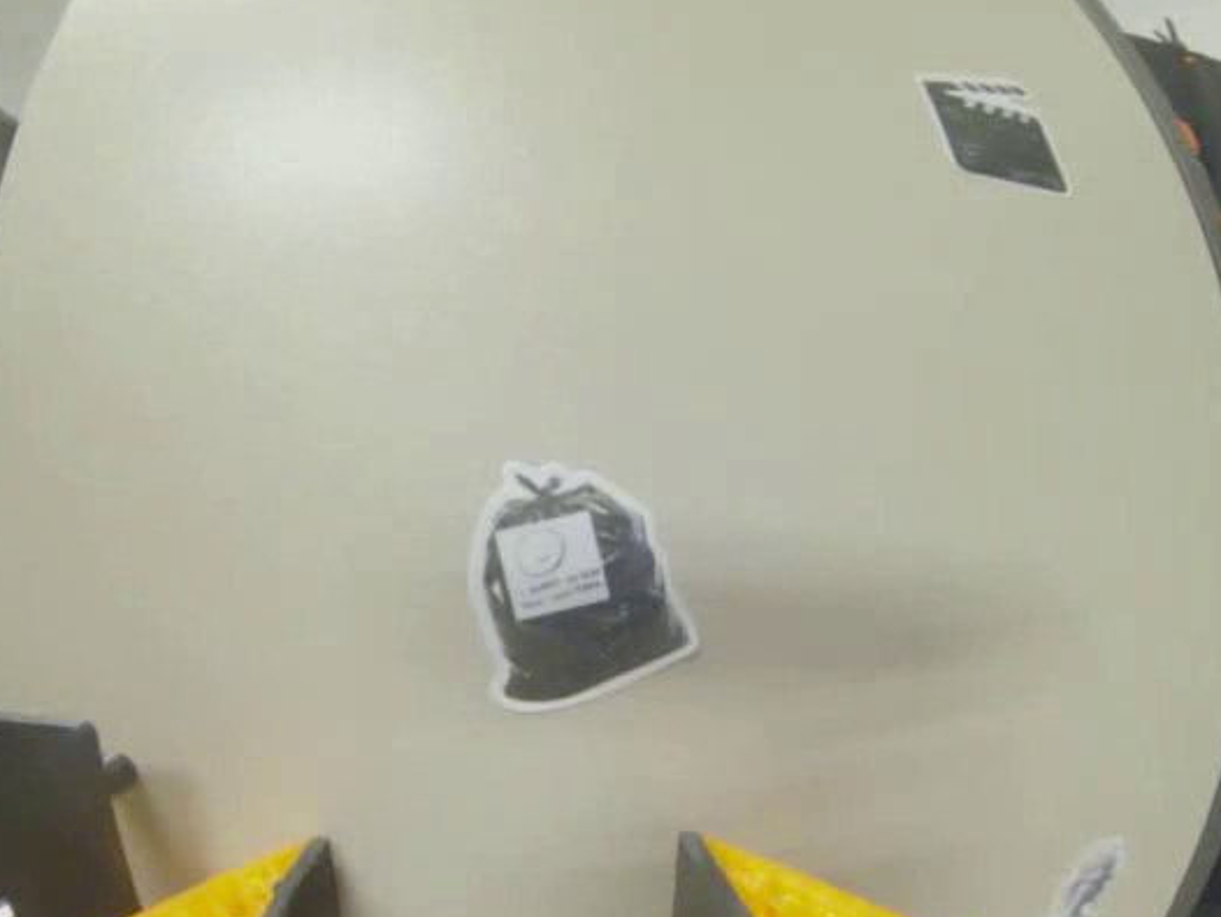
> how wide would u say the black bag sticker at [569, 569] is
3.7 cm
> Estimate the camera's range to the black bag sticker at [569, 569].
14.5 cm
